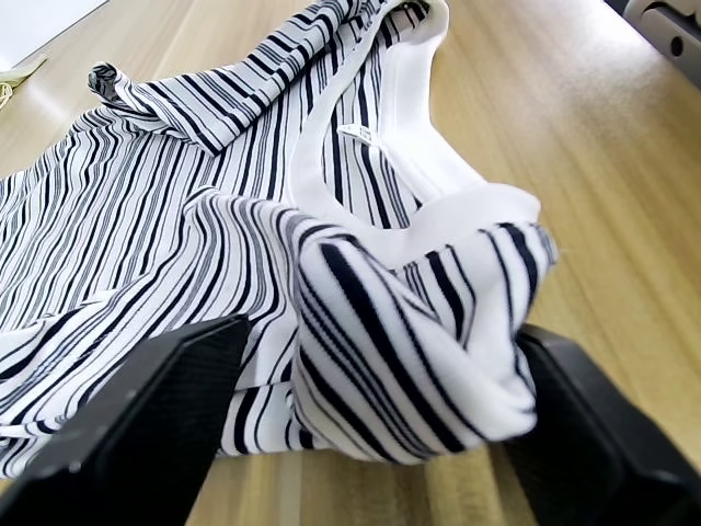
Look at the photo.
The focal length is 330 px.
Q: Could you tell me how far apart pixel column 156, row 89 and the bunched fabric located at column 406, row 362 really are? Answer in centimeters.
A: 24.9 cm
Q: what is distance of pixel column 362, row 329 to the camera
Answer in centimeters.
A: 6.3 cm
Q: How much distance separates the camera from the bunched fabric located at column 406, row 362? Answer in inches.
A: 2.4 in
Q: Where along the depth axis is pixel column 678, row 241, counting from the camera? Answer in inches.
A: 3.5 in
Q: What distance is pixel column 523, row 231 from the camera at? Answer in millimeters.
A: 65 mm
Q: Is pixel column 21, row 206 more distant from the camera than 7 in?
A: yes
